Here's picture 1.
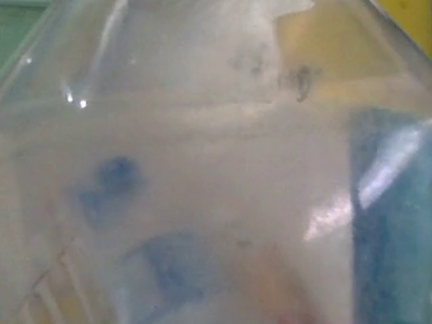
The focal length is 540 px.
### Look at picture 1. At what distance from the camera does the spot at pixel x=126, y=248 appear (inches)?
2.2 inches.

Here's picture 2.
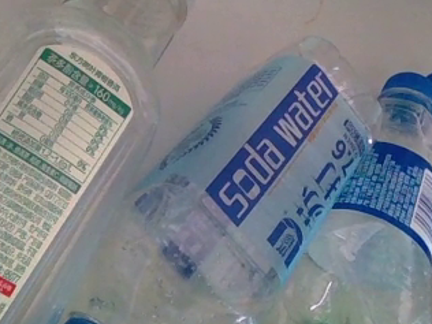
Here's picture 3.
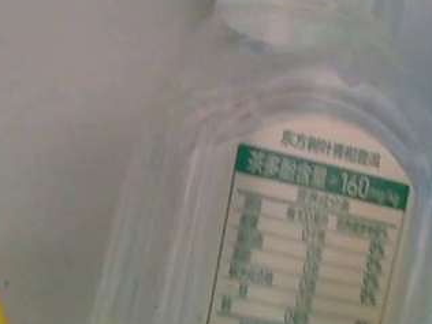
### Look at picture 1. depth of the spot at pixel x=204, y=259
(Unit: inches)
2.2 inches.

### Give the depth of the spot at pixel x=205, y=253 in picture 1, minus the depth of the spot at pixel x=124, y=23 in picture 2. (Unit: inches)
-4.8 inches.

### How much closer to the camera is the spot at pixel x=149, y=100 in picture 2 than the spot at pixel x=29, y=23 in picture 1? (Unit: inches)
6.1 inches.

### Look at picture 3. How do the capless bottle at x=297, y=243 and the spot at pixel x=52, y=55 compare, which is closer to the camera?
The capless bottle at x=297, y=243.

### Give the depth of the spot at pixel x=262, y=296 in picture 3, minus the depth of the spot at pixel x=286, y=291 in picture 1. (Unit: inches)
1.0 inches.

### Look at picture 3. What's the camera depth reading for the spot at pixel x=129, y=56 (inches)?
5.3 inches.

